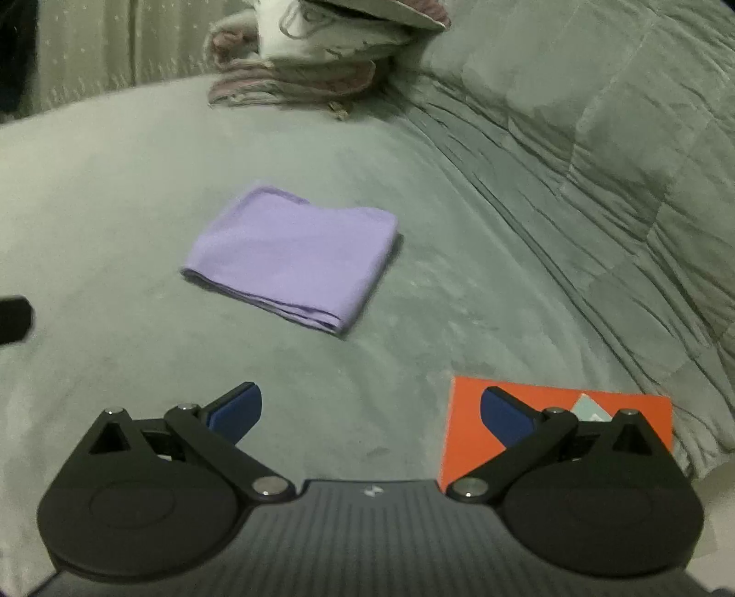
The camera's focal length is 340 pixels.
Who's closer to the camera, the point at <193, 211> or the point at <253, 373>?
Answer: the point at <253, 373>
Does the point at <449, 130> appear closer to the camera than the point at <511, 304> in this picture?
Answer: no
Can you tell how far the point at <455, 398> is from the camera?
Answer: 24.8 centimeters
Depth to the point at <120, 289>, please.
Answer: 27.0 centimeters
